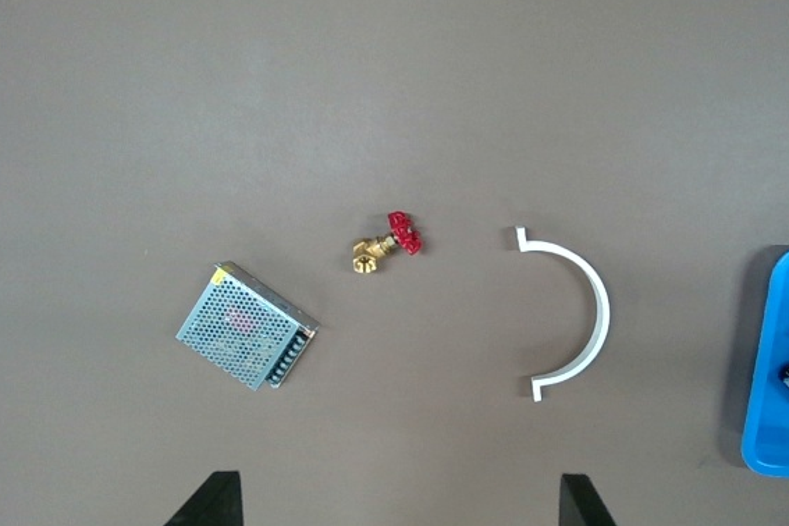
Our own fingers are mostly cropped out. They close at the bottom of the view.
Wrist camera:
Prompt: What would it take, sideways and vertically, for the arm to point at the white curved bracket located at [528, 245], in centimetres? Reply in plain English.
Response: 11.0 cm right and 8.3 cm up should do it.

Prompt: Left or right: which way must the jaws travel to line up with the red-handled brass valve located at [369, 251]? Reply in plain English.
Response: That's left.

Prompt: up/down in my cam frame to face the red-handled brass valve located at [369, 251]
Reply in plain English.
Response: Looks like up.

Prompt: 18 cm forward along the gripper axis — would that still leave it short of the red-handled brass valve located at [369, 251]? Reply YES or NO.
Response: YES.

